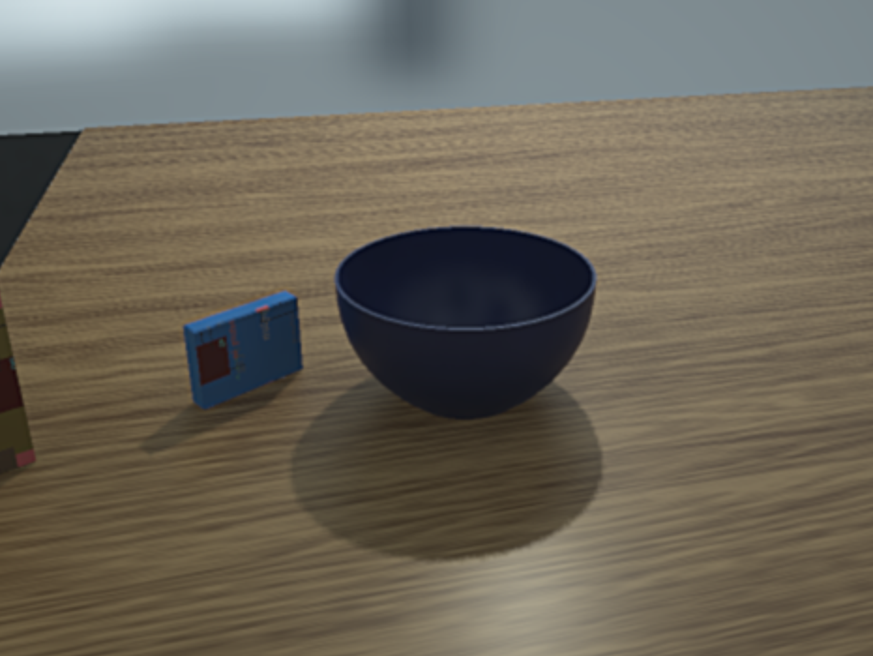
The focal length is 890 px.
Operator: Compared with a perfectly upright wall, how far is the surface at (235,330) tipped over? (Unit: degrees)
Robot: 1
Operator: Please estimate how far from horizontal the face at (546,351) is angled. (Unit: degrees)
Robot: 80
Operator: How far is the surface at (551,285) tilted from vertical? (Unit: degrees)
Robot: 16
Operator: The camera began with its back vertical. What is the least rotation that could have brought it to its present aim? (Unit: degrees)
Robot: 27
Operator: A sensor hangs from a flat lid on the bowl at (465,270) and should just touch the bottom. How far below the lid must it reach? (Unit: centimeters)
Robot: 6.2
